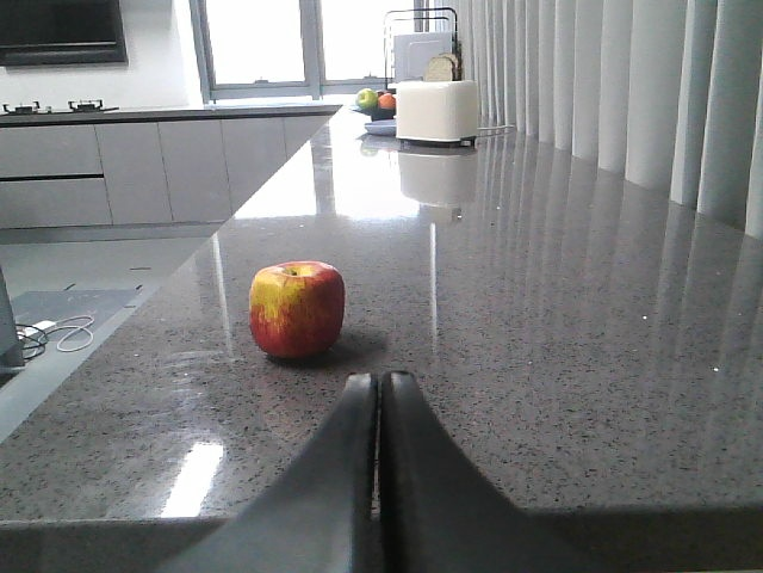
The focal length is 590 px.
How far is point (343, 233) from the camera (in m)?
0.806
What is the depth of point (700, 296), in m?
0.534
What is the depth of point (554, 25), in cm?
147.1
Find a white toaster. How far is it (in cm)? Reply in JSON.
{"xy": [438, 111], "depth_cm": 163.9}
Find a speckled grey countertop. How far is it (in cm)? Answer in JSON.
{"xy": [572, 357], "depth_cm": 42.7}
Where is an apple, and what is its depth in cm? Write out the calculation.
Pixel: (296, 309)
Opposite edges: (297, 262), (297, 358)
Size in pixels = 358 − 262 = 96 px
Real size ≈ 7.3 cm
Depth = focal length × real size / size in pixels = 590 × 7.3 / 96 = 44.9 cm
